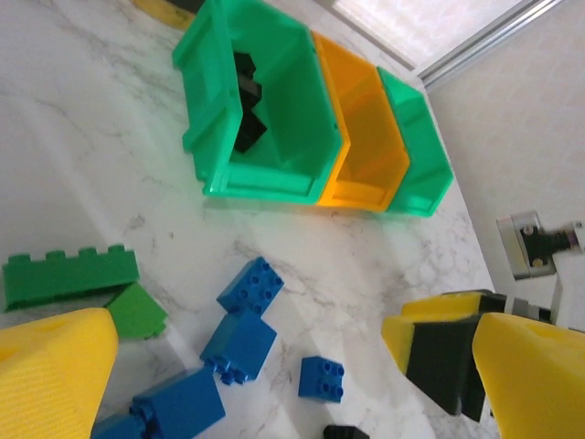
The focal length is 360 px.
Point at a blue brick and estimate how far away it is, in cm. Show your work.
Position in the image: (322, 374)
Opposite edges: (300, 376), (341, 381)
Size in the image = sqrt((341 - 300)^2 + (381 - 376)^2) = 41 px
Real size: about 3.5 cm
Depth = focal length * real size / size in the image = 360 * 3.5 / 41 = 30.7 cm
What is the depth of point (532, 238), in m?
0.210
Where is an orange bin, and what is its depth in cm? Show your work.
Position in the image: (372, 162)
Opposite edges: (359, 57), (364, 208)
Size in the image = sqrt((364 - 359)^2 + (208 - 57)^2) = 151 px
Real size: about 18.3 cm
Depth = focal length * real size / size in the image = 360 * 18.3 / 151 = 43.6 cm
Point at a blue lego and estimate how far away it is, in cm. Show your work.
Position in the image: (257, 285)
Opposite edges: (234, 312), (272, 268)
Size in the image = sqrt((272 - 234)^2 + (312 - 268)^2) = 58 px
Real size: about 4.6 cm
Depth = focal length * real size / size in the image = 360 * 4.6 / 58 = 28.6 cm
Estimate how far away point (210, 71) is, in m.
0.293
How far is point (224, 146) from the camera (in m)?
0.258
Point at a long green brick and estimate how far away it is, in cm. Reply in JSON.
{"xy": [58, 278], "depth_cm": 18.5}
